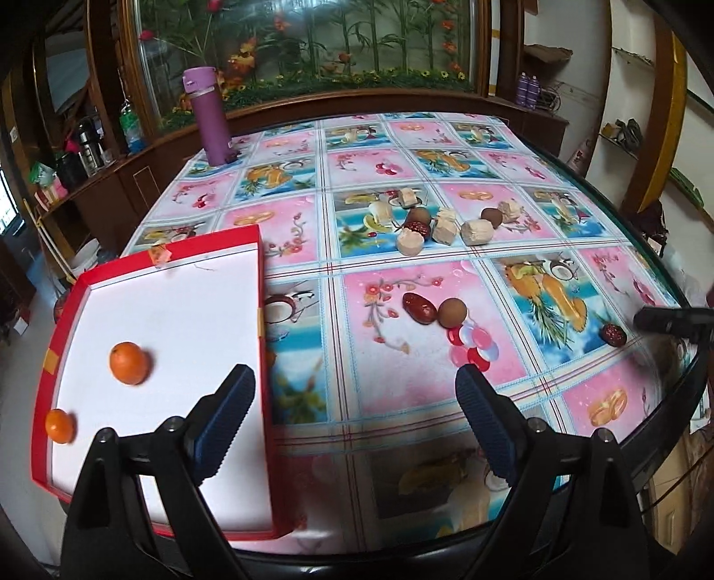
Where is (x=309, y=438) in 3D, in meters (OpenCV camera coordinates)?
(-0.027, 0.088, 0.149)

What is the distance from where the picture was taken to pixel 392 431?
15.0 centimetres

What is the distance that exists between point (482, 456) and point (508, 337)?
0.094m

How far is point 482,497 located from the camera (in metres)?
0.114

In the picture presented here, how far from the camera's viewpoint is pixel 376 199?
318 mm

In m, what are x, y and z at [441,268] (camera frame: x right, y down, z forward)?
(0.079, -0.022, 0.238)

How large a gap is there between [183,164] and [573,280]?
1.557 m

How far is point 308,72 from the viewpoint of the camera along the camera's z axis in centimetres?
99.1

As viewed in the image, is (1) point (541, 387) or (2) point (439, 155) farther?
(2) point (439, 155)

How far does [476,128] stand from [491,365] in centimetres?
57.7

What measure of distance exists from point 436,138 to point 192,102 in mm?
488

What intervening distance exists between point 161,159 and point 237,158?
1044 mm

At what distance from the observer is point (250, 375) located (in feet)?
0.346

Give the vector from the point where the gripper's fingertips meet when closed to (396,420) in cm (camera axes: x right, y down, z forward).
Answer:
(2.6, 4.3, 2.4)

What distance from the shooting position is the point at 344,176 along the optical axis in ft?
1.201

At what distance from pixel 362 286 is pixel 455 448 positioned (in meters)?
0.145

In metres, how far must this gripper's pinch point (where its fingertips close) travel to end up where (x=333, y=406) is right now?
0.051

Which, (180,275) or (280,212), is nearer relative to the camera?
(180,275)

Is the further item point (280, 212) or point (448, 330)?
point (280, 212)

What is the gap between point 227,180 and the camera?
0.398 metres

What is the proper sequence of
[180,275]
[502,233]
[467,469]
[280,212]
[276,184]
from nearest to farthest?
[467,469] < [180,275] < [502,233] < [280,212] < [276,184]

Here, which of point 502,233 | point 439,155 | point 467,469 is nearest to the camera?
point 467,469

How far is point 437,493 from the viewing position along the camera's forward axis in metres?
0.120

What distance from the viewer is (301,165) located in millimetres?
405

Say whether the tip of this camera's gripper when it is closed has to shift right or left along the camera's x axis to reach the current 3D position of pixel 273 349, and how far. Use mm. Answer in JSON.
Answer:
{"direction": "left", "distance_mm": 59}

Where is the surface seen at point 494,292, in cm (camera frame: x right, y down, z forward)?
(12.2, -0.1, 21.6)

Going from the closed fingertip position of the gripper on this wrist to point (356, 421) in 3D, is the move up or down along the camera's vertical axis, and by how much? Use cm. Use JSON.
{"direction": "down", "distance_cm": 4.4}
